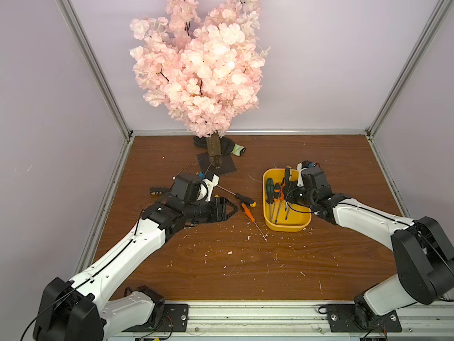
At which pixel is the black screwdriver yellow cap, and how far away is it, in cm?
(253, 204), 96.6 cm
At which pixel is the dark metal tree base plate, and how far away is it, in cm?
(227, 166), 111.3 cm
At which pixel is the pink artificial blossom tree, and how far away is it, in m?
(206, 68), 0.623 m
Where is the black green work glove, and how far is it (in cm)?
(228, 147), 115.5 cm
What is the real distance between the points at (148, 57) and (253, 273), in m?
0.703
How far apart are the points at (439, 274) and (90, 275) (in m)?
0.601
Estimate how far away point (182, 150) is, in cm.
117.0
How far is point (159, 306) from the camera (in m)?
0.668
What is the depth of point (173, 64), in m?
0.616
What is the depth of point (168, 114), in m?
0.767
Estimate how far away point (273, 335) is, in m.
0.725
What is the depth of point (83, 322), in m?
0.385
